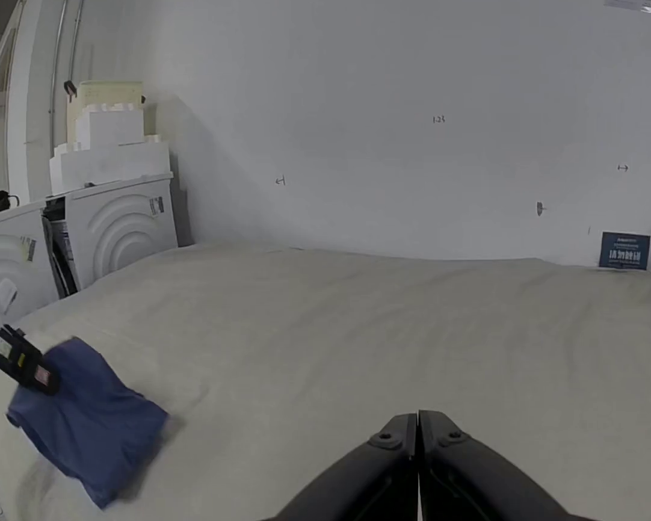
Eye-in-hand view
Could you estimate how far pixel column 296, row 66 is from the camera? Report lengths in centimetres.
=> 121.9 centimetres
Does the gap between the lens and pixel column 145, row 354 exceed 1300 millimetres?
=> No
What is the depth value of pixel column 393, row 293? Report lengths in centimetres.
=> 80.0 centimetres
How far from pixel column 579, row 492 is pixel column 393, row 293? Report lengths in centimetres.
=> 60.1 centimetres
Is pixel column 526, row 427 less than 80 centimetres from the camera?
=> Yes
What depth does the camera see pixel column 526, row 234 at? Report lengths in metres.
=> 0.959 metres
